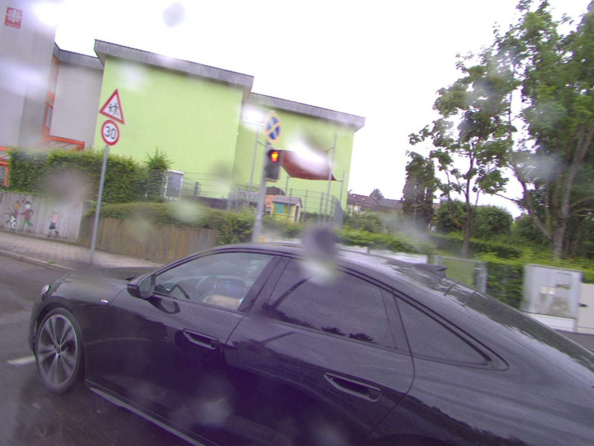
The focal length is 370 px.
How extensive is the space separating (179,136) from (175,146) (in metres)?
0.63

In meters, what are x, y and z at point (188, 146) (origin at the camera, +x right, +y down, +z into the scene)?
(-7.07, -4.80, 23.75)

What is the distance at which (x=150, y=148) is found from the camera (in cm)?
2316

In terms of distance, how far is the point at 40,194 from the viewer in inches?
517

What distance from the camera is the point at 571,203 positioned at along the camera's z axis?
17732 millimetres

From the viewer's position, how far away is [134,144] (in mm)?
22916

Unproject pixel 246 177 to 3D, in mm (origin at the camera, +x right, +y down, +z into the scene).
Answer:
(-3806, -3230, 27338)

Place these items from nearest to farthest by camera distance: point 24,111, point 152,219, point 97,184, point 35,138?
1. point 152,219
2. point 97,184
3. point 24,111
4. point 35,138

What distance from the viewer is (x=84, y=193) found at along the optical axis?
526 inches

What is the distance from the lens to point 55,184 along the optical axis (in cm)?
1380

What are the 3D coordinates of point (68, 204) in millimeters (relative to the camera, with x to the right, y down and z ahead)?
(-7862, -603, 12370)

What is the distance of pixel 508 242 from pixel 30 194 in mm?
30088

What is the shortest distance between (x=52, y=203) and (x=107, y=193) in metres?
1.82

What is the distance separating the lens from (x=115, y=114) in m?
8.72

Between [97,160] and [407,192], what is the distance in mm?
28873

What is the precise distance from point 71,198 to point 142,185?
2450 mm

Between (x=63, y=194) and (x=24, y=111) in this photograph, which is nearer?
(x=63, y=194)

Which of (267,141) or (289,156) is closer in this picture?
(267,141)

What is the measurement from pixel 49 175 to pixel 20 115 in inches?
368

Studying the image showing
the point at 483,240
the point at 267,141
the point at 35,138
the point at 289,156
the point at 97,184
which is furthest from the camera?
the point at 483,240

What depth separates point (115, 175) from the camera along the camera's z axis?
13071 millimetres

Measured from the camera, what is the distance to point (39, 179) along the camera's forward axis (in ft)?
45.9

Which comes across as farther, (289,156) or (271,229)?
(289,156)
